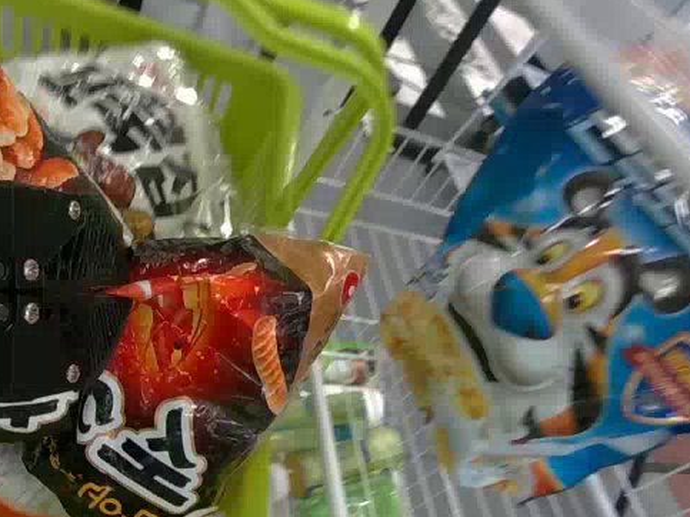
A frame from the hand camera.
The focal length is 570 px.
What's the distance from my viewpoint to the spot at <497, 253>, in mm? roughly 417 millimeters
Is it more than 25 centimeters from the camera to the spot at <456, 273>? yes
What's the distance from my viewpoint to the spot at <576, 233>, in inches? roughly 15.1 inches
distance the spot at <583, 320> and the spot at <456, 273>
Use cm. roughly 10.2 centimeters
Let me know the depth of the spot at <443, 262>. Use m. roughly 0.452 meters
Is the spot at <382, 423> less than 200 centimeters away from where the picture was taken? yes
